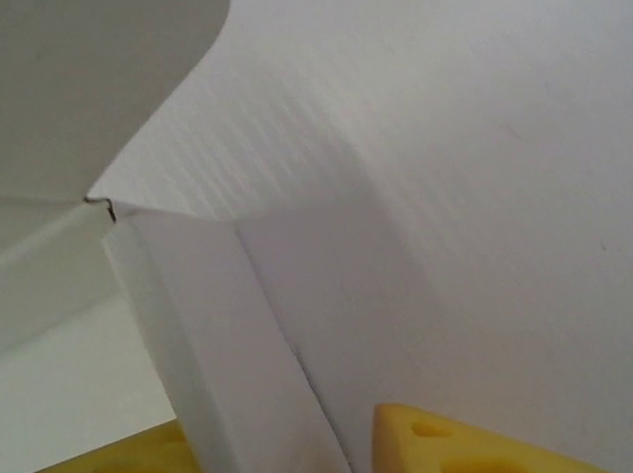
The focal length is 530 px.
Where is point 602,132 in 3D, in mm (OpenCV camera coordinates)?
(48, -17, 90)

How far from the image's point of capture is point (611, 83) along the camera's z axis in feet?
0.29

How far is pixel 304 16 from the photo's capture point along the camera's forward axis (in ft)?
0.33

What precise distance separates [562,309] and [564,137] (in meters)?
0.03

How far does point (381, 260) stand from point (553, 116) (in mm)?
38

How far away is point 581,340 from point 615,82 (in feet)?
0.14

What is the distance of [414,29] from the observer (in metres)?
0.10

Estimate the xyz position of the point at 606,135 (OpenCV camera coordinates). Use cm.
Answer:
(4.8, -1.7, 8.9)

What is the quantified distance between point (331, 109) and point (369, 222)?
0.02m

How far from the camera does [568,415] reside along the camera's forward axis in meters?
0.09

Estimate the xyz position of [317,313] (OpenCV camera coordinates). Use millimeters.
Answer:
(0, 14, 101)

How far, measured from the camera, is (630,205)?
0.291ft

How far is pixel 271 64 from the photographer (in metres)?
0.10

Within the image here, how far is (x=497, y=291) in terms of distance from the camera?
0.09m

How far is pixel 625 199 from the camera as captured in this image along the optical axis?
0.09 m

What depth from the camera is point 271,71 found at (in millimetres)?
102

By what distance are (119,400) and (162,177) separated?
48 mm
